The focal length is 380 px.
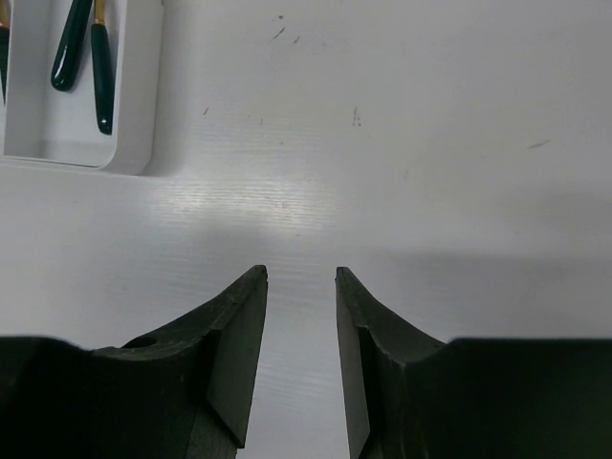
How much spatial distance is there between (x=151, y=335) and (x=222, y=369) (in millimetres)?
17

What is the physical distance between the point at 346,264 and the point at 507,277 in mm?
108

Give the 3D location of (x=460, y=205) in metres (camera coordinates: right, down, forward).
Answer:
(0.099, -0.015, 0.253)

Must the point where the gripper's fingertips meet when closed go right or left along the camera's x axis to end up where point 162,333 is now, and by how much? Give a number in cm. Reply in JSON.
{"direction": "left", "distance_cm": 2.8}

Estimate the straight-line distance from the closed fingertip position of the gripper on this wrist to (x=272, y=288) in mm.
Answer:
138

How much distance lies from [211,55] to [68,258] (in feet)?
0.684

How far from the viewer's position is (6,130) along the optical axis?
0.286 meters

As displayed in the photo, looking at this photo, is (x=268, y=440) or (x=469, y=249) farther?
(x=268, y=440)

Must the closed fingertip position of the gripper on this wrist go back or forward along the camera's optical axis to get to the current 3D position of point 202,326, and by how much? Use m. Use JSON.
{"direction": "back", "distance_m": 0.064}

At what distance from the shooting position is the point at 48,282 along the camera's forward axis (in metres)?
0.323

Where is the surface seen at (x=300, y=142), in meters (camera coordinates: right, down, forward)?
(-0.010, -0.062, 0.274)

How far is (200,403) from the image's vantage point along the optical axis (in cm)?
6.9

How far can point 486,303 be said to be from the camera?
251mm

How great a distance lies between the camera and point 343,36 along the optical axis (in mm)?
266

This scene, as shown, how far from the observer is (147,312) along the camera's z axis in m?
0.304

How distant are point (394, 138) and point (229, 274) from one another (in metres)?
0.159

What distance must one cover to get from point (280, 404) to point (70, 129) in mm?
279

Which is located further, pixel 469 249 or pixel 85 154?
pixel 85 154

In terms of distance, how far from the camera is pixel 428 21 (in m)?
0.254

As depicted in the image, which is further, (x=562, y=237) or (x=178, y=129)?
(x=178, y=129)

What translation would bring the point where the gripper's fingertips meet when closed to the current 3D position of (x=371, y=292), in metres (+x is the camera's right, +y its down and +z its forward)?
(0.046, 0.027, 0.118)

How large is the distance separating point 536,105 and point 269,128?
0.182m

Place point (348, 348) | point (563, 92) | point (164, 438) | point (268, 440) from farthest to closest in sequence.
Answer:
point (268, 440)
point (563, 92)
point (348, 348)
point (164, 438)

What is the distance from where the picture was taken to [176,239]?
0.973 feet

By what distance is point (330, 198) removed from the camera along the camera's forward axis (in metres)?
0.271

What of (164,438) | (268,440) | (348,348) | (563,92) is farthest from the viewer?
(268,440)

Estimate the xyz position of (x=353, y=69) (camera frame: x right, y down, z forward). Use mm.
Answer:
(27, -112, 265)
